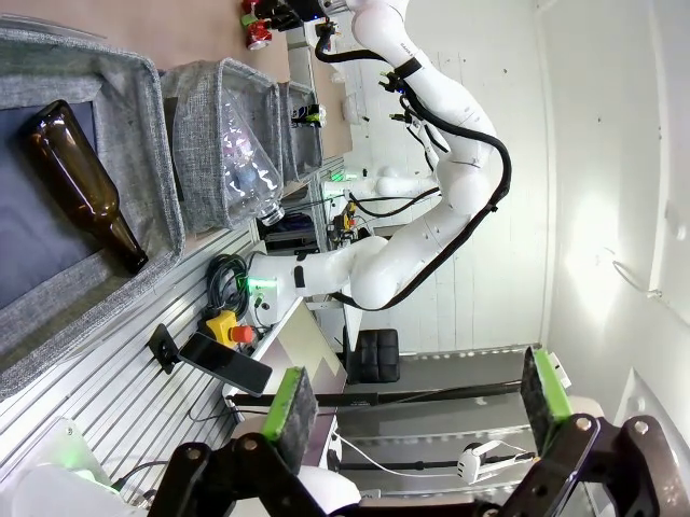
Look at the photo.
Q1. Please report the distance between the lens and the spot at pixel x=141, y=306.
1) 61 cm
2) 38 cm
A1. 1

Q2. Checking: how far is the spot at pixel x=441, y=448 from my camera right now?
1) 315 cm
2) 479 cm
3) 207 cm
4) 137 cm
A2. 1

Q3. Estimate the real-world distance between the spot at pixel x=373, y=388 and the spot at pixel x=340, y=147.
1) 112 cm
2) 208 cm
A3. 2

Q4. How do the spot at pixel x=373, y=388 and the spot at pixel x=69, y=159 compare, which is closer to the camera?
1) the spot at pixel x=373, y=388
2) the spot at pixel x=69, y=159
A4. 2

